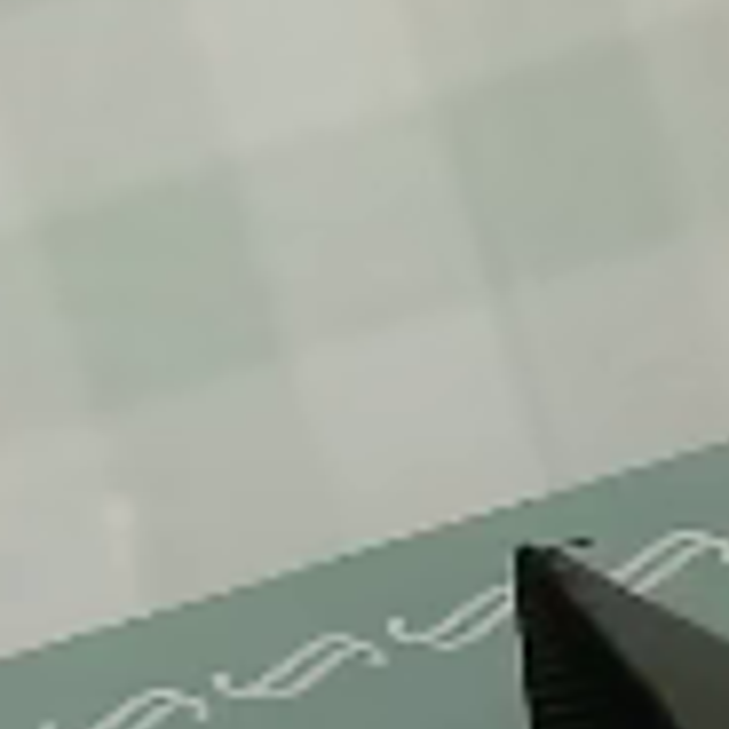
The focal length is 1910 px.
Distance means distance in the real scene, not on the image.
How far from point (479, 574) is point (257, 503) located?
4.4cm

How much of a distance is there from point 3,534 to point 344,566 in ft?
0.211

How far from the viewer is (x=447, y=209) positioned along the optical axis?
0.355 metres

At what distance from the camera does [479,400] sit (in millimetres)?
359

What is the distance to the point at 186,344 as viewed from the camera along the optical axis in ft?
1.161

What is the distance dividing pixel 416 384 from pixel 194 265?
0.154 ft

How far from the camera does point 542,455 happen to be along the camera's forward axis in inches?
14.21

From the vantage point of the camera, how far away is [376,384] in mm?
357

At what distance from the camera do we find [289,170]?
0.352 m

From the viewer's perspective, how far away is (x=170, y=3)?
0.347 metres

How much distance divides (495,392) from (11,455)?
9.1 cm

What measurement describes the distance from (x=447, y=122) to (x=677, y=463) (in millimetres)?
77

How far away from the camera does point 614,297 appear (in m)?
0.359

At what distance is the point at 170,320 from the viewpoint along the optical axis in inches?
13.90

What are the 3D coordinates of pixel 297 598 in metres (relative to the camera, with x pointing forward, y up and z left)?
(0.360, -0.044, 0.013)

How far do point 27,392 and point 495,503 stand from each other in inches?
3.54

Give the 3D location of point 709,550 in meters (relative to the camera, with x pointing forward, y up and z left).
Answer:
(0.365, -0.035, -0.064)

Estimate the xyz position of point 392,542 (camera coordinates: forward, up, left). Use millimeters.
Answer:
(361, -33, -5)
